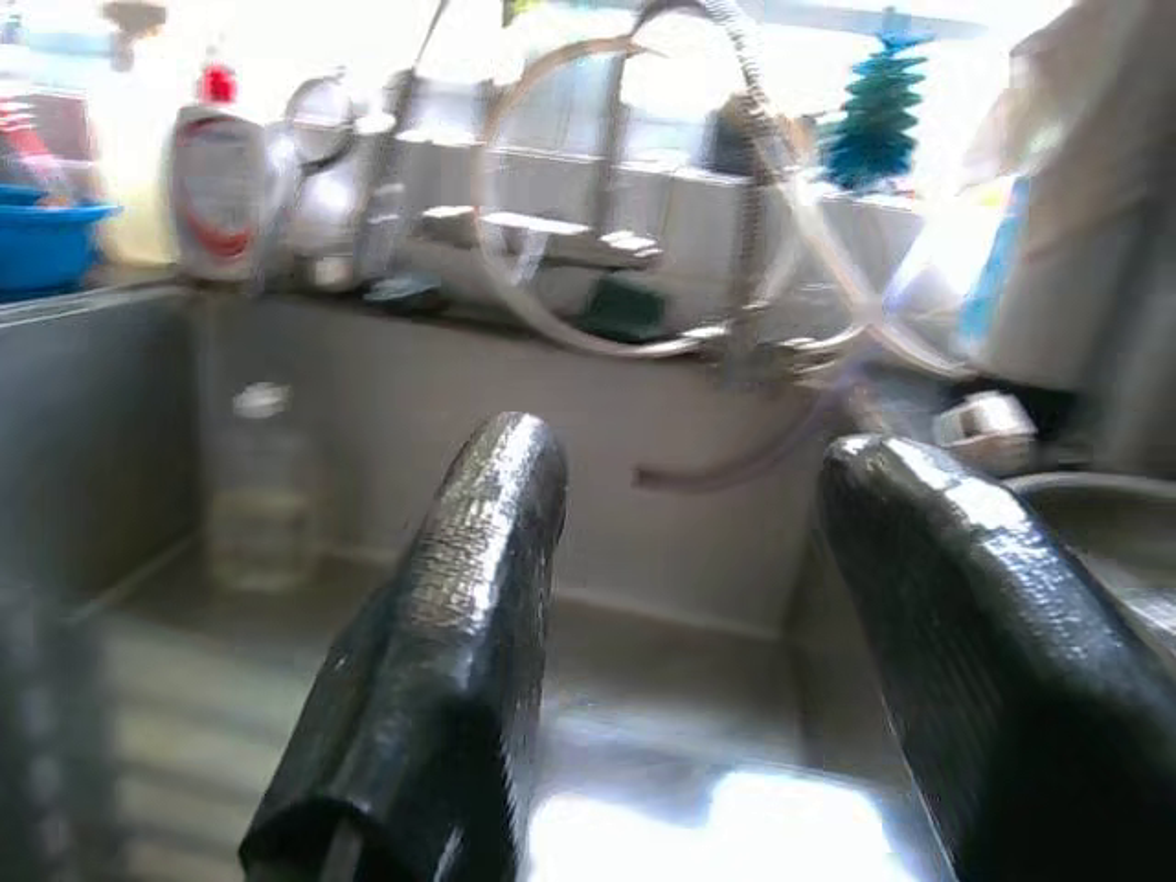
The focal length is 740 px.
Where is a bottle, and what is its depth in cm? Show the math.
Position in the image: (263, 531)
Opposite edges: (263, 383), (263, 590)
Size in pixels = 590 − 383 = 207 px
Real size ≈ 16.8 cm
Distance from the camera = focal length × real size / size in pixels = 740 × 16.8 / 207 = 60.1 cm
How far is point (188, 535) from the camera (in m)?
0.63
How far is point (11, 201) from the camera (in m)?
0.55
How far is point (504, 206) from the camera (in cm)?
58.8
